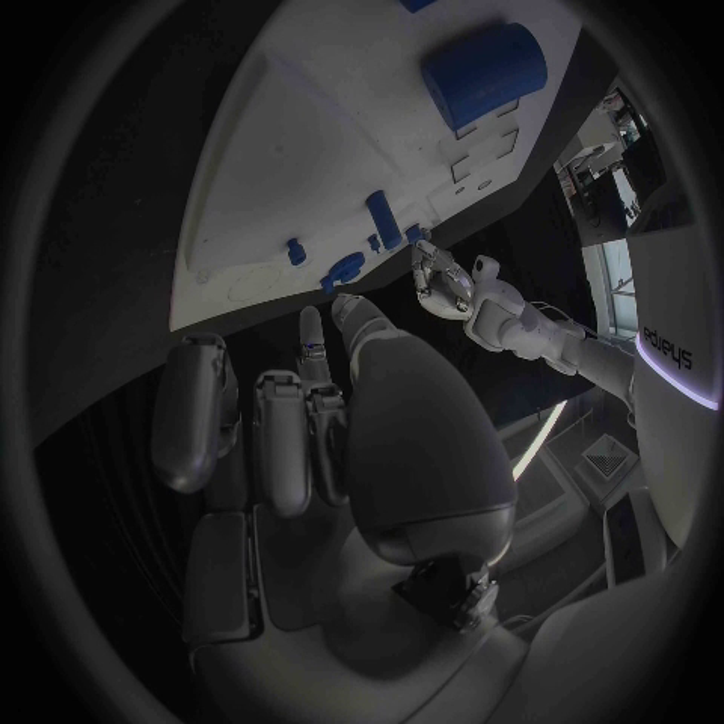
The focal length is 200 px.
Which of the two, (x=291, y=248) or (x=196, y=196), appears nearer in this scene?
(x=196, y=196)

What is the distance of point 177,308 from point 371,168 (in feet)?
0.60

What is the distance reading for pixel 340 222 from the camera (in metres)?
0.15

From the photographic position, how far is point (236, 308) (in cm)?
21.8

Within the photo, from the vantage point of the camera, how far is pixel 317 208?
122mm

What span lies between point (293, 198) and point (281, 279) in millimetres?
138

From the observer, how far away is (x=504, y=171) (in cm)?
19.2

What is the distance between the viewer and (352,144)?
0.276 feet

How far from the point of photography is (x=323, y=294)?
1.419 ft

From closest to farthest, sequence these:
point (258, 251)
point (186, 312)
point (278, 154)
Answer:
point (278, 154) → point (258, 251) → point (186, 312)

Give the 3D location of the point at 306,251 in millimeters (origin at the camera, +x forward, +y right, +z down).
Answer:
(182, -48, -85)

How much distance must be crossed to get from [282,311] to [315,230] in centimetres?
25.2

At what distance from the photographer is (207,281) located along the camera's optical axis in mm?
138

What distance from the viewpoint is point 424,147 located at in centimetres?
12.1

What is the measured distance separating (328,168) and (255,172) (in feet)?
0.13

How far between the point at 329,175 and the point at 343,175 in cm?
1.0

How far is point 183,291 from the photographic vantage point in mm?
126

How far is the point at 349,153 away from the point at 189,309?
17.6 centimetres

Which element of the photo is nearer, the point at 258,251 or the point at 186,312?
the point at 258,251

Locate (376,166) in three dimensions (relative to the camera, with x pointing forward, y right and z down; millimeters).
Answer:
(109, 13, -101)

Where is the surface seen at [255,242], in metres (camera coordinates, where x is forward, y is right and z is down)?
(0.116, -0.066, -0.063)

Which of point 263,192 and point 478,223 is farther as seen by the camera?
point 478,223

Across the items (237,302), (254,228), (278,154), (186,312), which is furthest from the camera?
(237,302)
